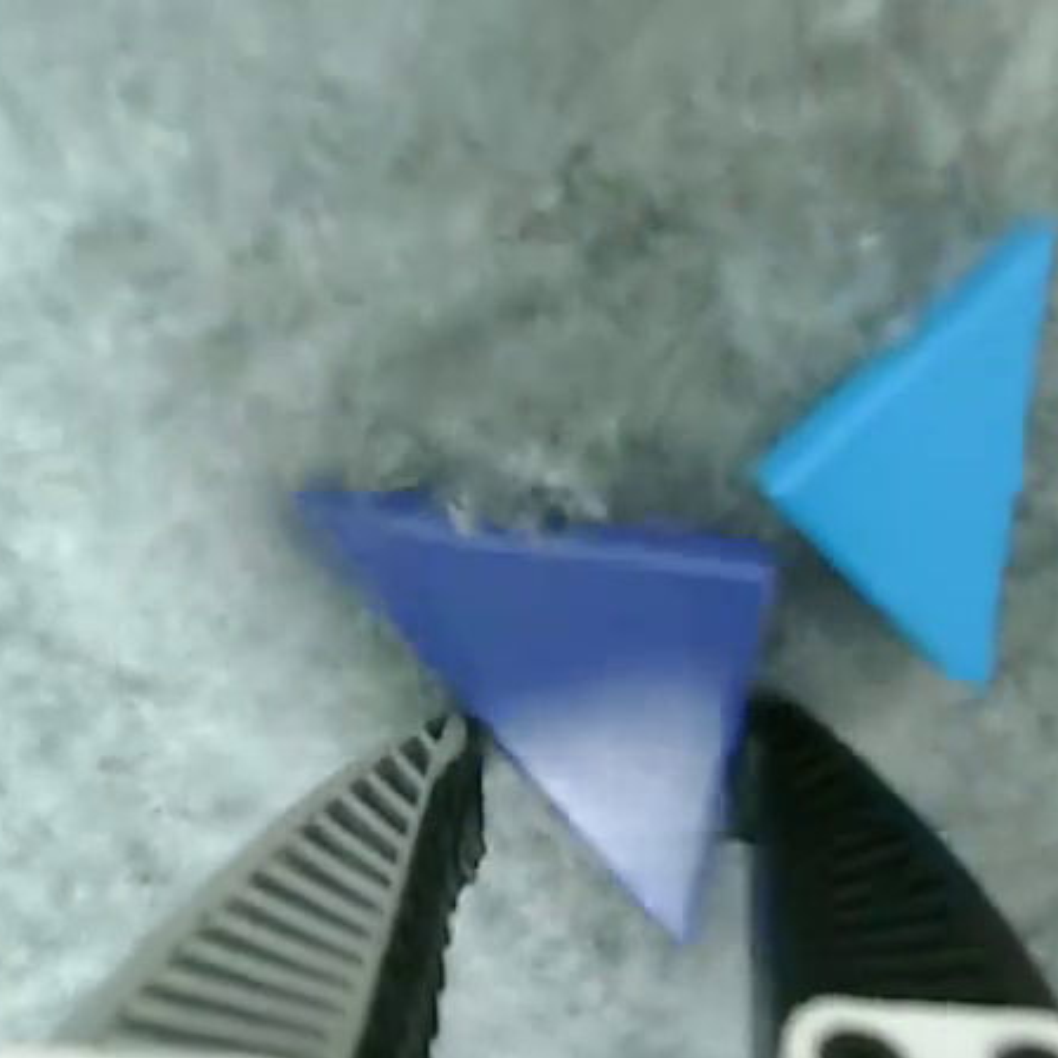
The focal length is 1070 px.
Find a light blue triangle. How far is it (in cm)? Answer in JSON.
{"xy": [898, 478], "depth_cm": 10.5}
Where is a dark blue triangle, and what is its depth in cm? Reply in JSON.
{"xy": [598, 648], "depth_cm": 11.0}
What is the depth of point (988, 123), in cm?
9.9
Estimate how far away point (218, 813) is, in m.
0.13
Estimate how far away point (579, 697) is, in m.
0.11
